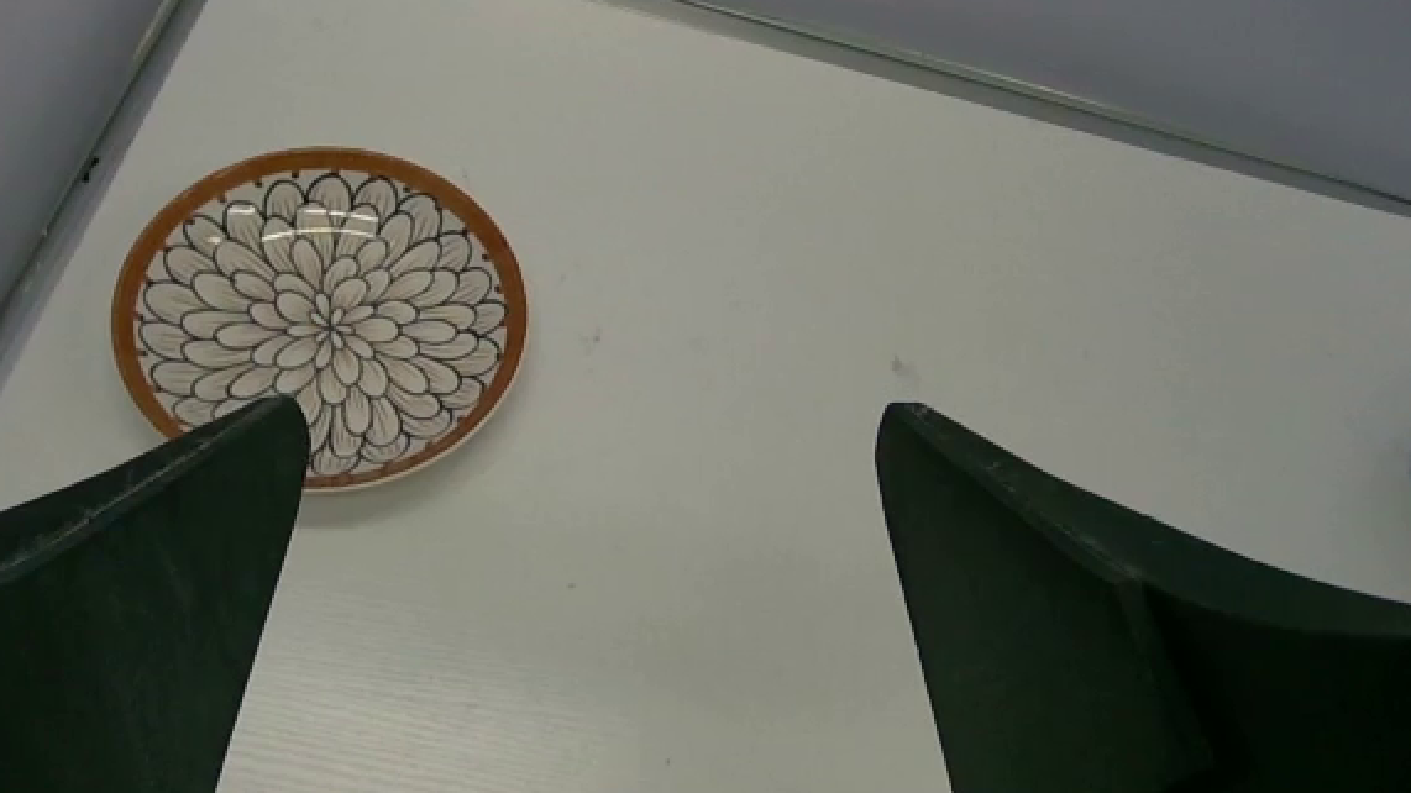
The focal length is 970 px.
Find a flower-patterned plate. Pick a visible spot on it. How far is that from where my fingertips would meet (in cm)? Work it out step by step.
Where the fingertips would meet: at (592, 419), depth ≈ 14.9 cm
Flower-patterned plate: at (332, 280), depth ≈ 52.8 cm
Ahead = object depth - fingertip depth = 52.8 - 14.9 = 37.9 cm
Right of the fingertips ≈ -15.6 cm
Down from the fingertips ≈ -3.3 cm
Distance = √(ahead² + right² + down²) = √(37.9² + (-15.6)² + (-3.3)²) = 41.1 cm
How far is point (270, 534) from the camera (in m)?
0.135
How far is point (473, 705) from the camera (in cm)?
43.9
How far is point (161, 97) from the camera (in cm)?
57.6
